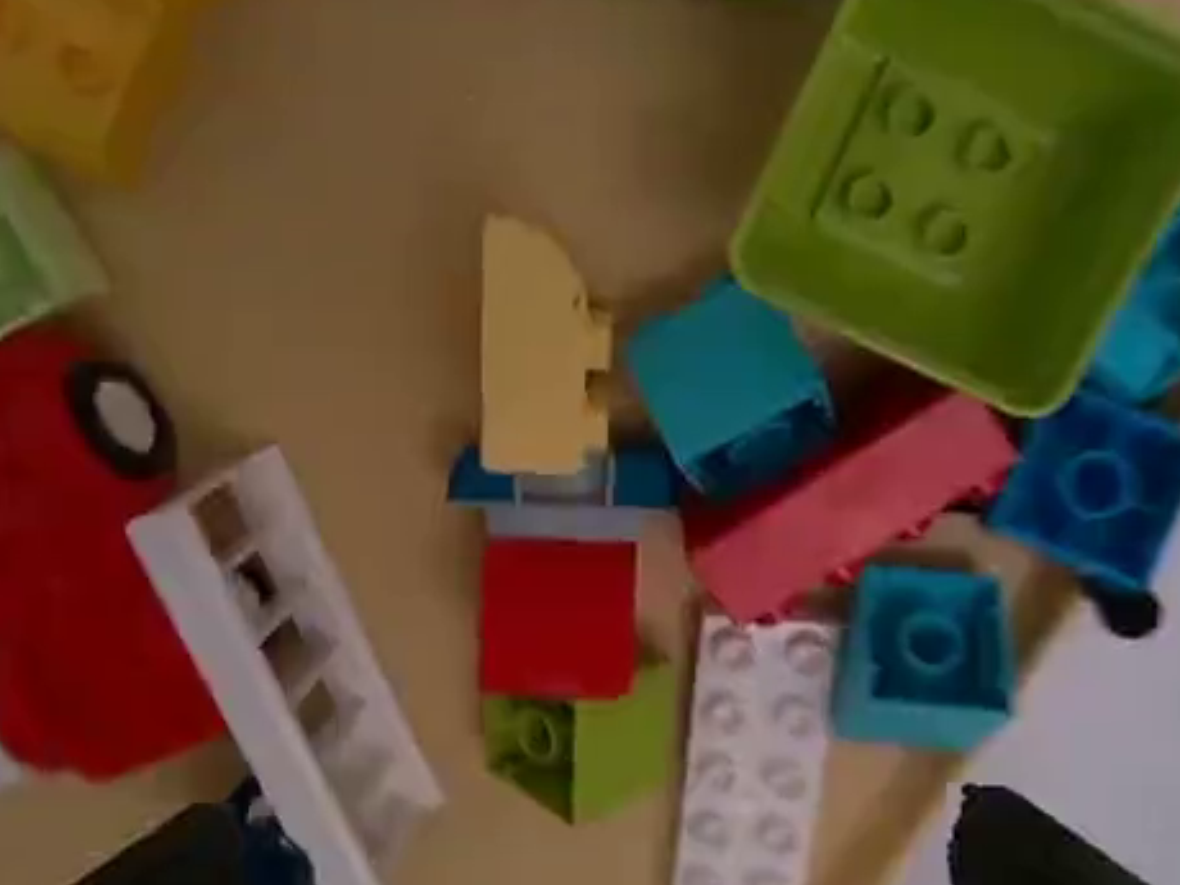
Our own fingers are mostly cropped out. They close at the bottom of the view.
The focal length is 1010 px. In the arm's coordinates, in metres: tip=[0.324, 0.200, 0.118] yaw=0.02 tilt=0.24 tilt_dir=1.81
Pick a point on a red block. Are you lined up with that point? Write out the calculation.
Red block: pixel (560, 614)
Where the gripper would land: (634, 518)
Error right in the picture ≈ -0.015 m
Error up in the picture ≈ -0.020 m
Picture right, in the arm's axes = (cos(yaw), sin(yaw)) = (cos(0.02), sin(0.02)) = (1.000, 0.020)
Picture up, in the arm's axes = (-sin(yaw), cos(yaw)) = (-0.020, 1.000)
Move = error right · picture right + error up · picture up = -0.015 · (1.000, 0.020) + (-0.020) · (-0.020, 1.000) = (-0.015, -0.020) m
Target = tip + move = (0.324, 0.200) + (-0.015, -0.020) = (0.309, 0.180) m
Distance to move = √((-0.015)² + (-0.020)²) = 0.025 m
Lined up (within 0.02 m)? 0.025 ≥ 0.02, so no
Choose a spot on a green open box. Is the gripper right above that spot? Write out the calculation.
Green open box: pixel (981, 165)
Where the gripper would land: (634, 518)
Error right in the picture ≈ 0.063 m
Error up in the picture ≈ 0.071 m
Picture right, in the arm's axes = (cos(yaw), sin(yaw)) = (cos(0.02), sin(0.02)) = (1.000, 0.020)
Picture up, in the arm's axes = (-sin(yaw), cos(yaw)) = (-0.020, 1.000)
Move = error right · picture right + error up · picture up = 0.063 · (1.000, 0.020) + 0.071 · (-0.020, 1.000) = (0.062, 0.072) m
Target = tip + move = (0.324, 0.200) + (0.062, 0.072) = (0.386, 0.272) m
Distance to move = √(0.062² + 0.072²) = 0.095 m
Lined up (within 0.02 m)? 0.095 ≥ 0.02, so no
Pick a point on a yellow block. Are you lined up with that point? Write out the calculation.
Yellow block: pixel (93, 1)
Where the gripper would land: (634, 518)
Error right in the picture ≈ -0.102 m
Error up in the picture ≈ 0.104 m
Picture right, in the arm's axes = (cos(yaw), sin(yaw)) = (cos(0.02), sin(0.02)) = (1.000, 0.020)
Picture up, in the arm's axes = (-sin(yaw), cos(yaw)) = (-0.020, 1.000)
Move = error right · picture right + error up · picture up = -0.102 · (1.000, 0.020) + 0.104 · (-0.020, 1.000) = (-0.104, 0.102) m
Target = tip + move = (0.324, 0.200) + (-0.104, 0.102) = (0.220, 0.302) m
Distance to move = √((-0.104)² + 0.102²) = 0.146 m
Lined up (within 0.02 m)? 0.146 ≥ 0.02, so no
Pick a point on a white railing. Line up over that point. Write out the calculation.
White railing: pixel (283, 681)
Where the gripper would land: (634, 518)
Error right in the picture ≈ -0.074 m
Error up in the picture ≈ -0.032 m
Picture right, in the arm's axes = (cos(yaw), sin(yaw)) = (cos(0.02), sin(0.02)) = (1.000, 0.020)
Picture up, in the arm's axes = (-sin(yaw), cos(yaw)) = (-0.020, 1.000)
Move = error right · picture right + error up · picture up = -0.074 · (1.000, 0.020) + (-0.032) · (-0.020, 1.000) = (-0.073, -0.033) m
Target = tip + move = (0.324, 0.200) + (-0.073, -0.033) = (0.251, 0.167) m
Distance to move = √((-0.073)² + (-0.033)²) = 0.080 m
Lined up before moving (within 0.02 m)? 0.080 ≥ 0.02, so no
